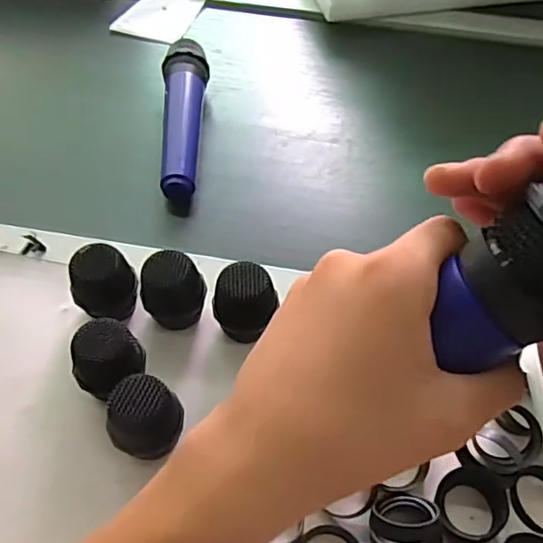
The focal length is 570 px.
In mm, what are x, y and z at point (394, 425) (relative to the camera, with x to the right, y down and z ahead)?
(39, 49, 177)

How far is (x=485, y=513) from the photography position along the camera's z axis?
1.191ft

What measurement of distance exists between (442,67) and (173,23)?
369 millimetres

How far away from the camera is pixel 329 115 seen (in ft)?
2.035

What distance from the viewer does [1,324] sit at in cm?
43.7

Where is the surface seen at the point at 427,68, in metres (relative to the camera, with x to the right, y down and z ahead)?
(0.218, -0.280, 0.816)

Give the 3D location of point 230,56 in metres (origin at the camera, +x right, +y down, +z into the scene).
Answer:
(-0.047, -0.248, 0.686)

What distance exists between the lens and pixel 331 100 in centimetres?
63.4

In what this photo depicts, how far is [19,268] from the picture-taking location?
476mm

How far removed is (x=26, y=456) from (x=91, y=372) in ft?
0.245

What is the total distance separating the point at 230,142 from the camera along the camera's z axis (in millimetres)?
608

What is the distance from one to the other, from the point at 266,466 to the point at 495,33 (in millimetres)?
745

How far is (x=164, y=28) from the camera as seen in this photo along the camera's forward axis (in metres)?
0.730

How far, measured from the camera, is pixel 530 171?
0.189m

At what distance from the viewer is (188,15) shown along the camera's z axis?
0.740 metres

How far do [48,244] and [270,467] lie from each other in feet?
1.245
